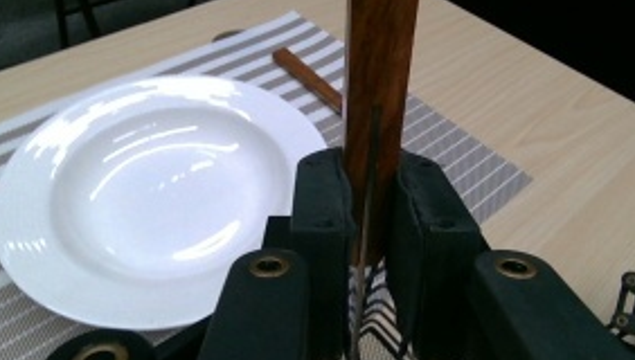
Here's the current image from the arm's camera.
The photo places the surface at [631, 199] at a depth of 36.8cm.
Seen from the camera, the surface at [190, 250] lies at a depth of 31.0cm.
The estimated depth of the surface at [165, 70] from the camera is 44.0cm.
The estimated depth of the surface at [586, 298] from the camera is 31.0cm.
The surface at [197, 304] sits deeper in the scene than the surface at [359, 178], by 16.7cm.
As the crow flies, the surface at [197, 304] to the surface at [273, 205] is 9.0cm.
